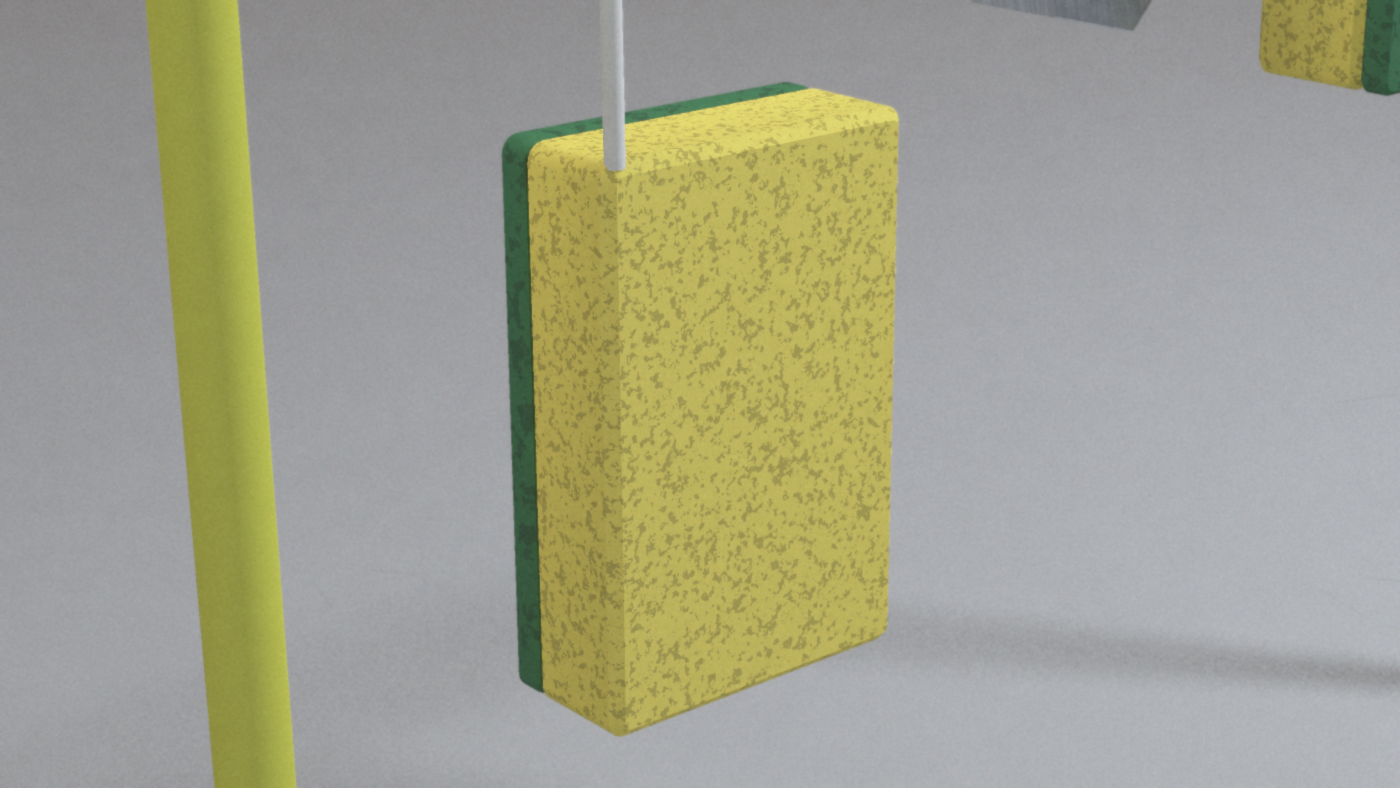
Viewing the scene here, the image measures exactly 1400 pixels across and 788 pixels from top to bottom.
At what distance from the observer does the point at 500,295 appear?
1.150 metres

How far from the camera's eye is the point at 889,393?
42.4cm

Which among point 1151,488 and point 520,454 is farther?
point 1151,488

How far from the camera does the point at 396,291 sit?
1158 millimetres

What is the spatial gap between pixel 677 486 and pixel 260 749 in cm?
8.3

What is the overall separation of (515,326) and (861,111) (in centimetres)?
6.7

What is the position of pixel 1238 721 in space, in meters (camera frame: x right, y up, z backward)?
(0.162, -0.099, -0.740)

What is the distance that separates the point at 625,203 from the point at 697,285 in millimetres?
21

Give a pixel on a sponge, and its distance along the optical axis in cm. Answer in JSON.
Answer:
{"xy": [700, 396], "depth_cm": 39.6}

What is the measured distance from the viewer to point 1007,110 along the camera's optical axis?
149.1 centimetres

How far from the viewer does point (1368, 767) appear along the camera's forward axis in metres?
0.712

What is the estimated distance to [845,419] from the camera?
1.374 ft

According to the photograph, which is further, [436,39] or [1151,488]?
[436,39]

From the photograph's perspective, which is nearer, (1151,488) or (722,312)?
(722,312)

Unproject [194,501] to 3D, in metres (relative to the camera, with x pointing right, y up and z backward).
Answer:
(-0.070, -0.015, -0.339)

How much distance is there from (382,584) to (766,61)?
85.3 centimetres

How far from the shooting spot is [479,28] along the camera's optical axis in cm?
174.5

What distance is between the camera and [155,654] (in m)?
0.792
